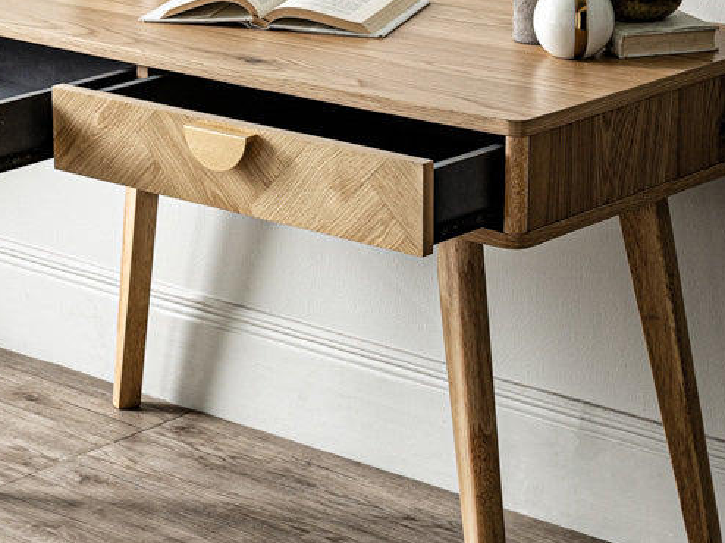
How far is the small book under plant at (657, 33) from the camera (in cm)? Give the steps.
Endpoints: (611, 38), (718, 29)
True span: about 11.8 cm
Span in pixels = sqrt((718 - 611)^2 + (38 - 29)^2) = 107 px
Focal length: about 1930 px
Depth = focal length * true span / span in pixels = 1930 * 11.8 / 107 = 212.8 cm
